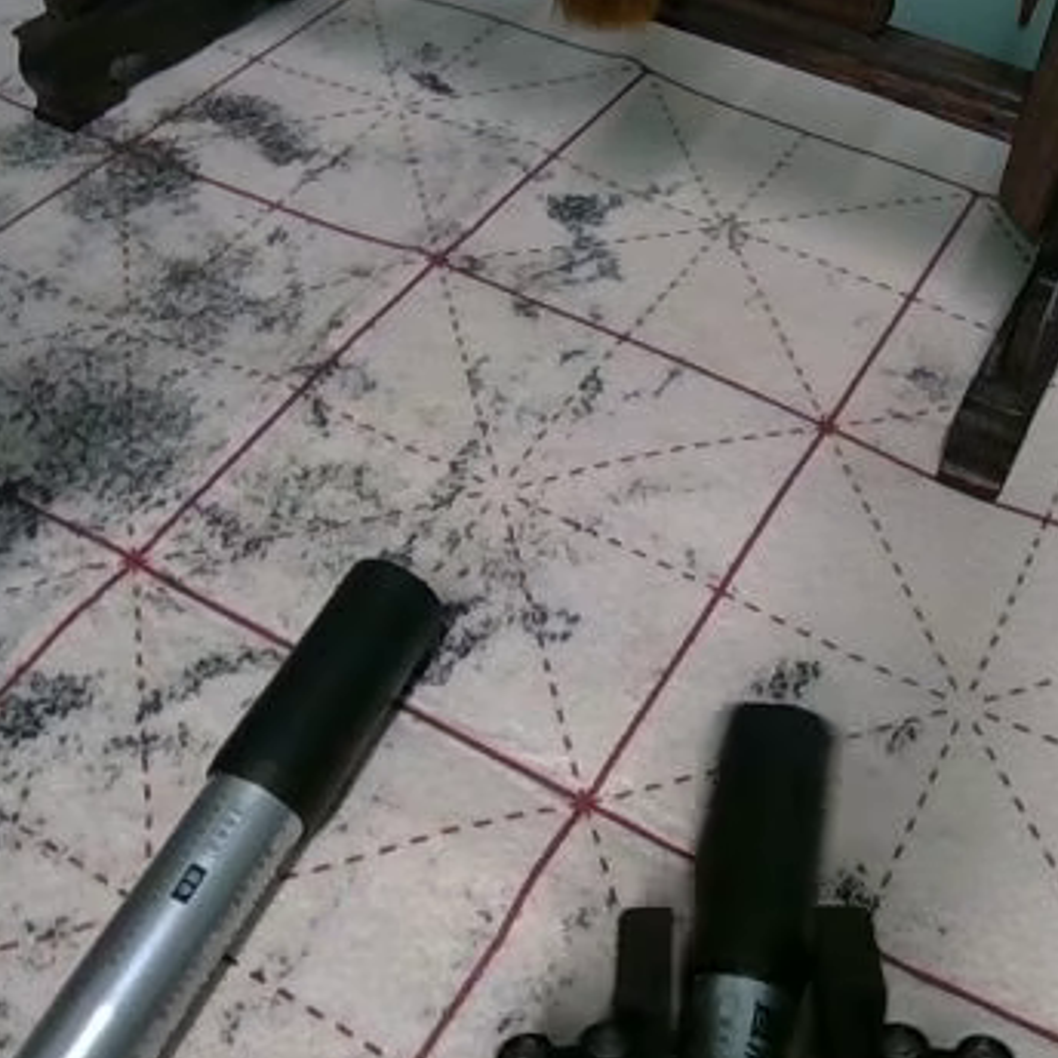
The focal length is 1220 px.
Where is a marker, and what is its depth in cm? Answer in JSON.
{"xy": [281, 776], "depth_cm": 18.7}
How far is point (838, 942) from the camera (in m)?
0.157
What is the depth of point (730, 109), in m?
0.329
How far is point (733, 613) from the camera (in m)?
0.227
